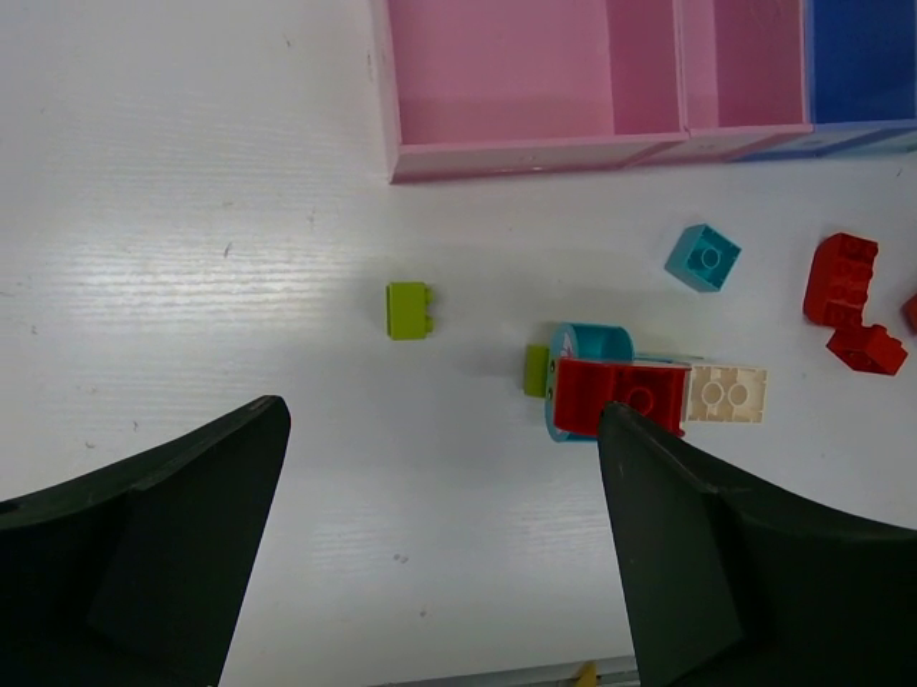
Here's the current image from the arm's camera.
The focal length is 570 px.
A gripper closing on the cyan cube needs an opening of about 3.7 centimeters.
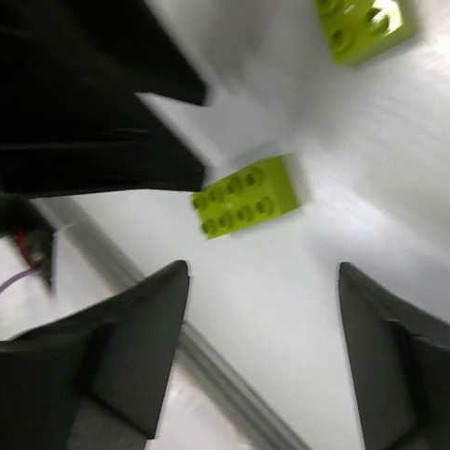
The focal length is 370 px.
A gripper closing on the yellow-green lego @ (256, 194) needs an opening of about 3.0 centimeters.
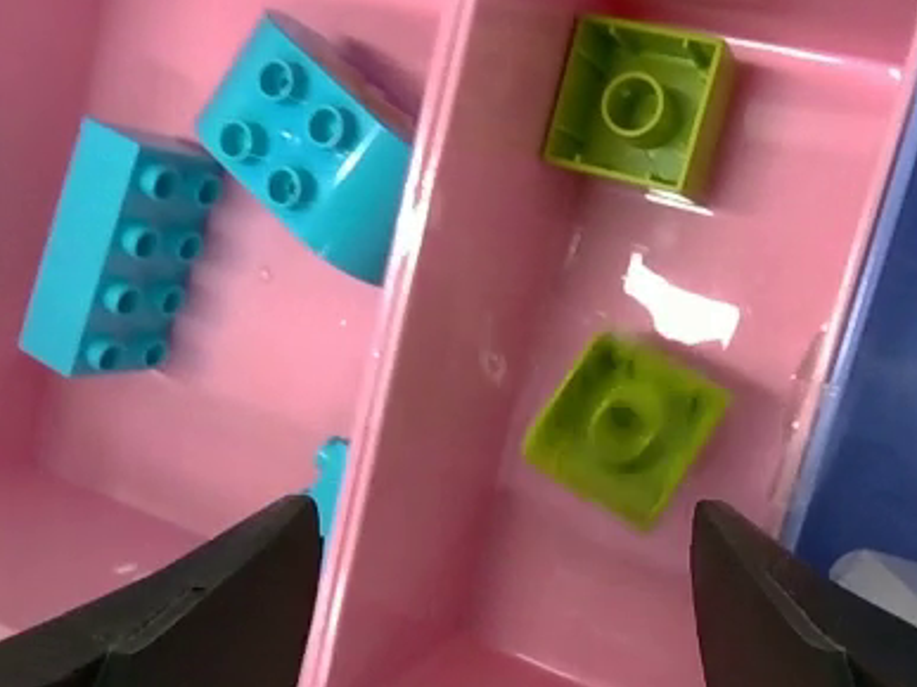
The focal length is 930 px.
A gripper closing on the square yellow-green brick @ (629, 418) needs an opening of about 3.3 centimeters.
